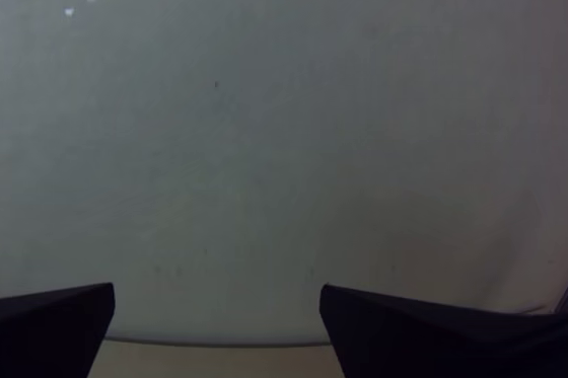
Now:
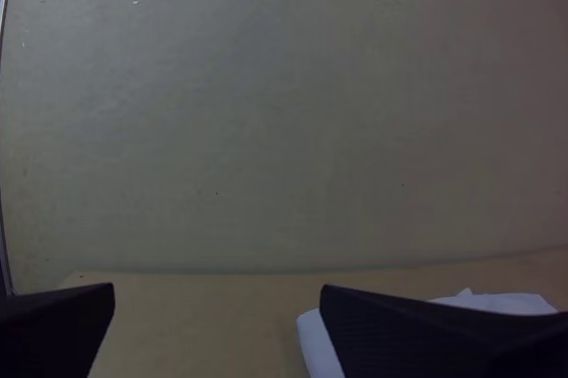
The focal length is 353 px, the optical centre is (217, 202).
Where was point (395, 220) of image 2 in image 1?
hidden
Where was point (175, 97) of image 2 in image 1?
[123, 161]
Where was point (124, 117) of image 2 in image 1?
[59, 179]
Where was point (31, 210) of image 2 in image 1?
out of view
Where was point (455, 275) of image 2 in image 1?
hidden
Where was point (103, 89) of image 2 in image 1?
[31, 143]
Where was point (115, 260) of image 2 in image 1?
hidden
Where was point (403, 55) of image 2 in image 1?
[432, 123]
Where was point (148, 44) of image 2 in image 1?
[86, 84]
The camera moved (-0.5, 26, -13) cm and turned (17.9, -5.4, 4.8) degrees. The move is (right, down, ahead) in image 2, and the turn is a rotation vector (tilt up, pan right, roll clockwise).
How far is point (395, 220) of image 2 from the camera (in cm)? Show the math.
In image 1: hidden, so can't triangulate
Estimated depth ≈ 57.5 cm
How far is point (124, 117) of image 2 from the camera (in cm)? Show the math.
In image 1: (59, 179)
Lens distortion: too large to triangulate
Estimated depth ≈ 55.4 cm
